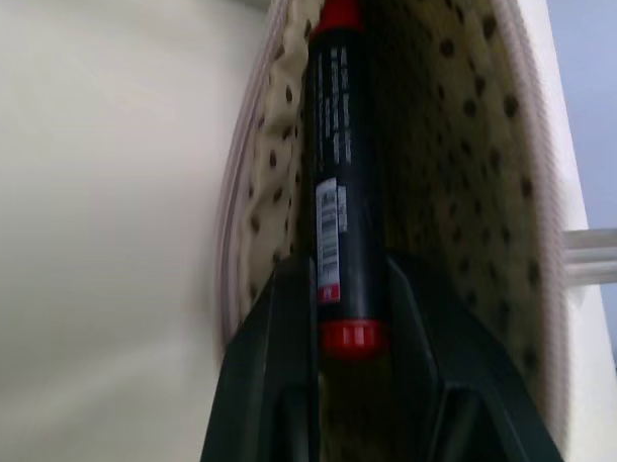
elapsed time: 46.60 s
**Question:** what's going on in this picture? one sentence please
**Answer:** a black marker-like stick with red ends is between dark gripper fingers, over an open fabric pouch with a spotted lining.

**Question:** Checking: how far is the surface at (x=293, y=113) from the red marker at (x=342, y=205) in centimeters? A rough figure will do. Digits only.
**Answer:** 3

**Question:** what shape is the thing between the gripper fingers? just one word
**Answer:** cylindrical

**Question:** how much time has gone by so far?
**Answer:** 46.60 s

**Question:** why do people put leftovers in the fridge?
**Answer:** the cold slows down bacteria so the food stays good for longer.

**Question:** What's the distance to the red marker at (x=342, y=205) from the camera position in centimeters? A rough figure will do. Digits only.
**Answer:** 10

